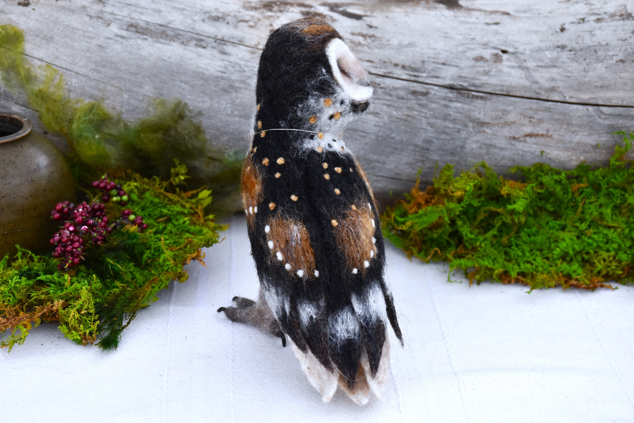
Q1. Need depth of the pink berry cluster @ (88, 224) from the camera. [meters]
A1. ~0.513m

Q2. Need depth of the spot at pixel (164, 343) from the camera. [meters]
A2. ~0.486m

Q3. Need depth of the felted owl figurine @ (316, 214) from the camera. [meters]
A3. ~0.407m

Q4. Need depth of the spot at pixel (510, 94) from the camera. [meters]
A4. ~0.594m

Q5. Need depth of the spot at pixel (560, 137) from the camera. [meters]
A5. ~0.603m

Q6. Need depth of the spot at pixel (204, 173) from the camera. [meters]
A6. ~0.605m

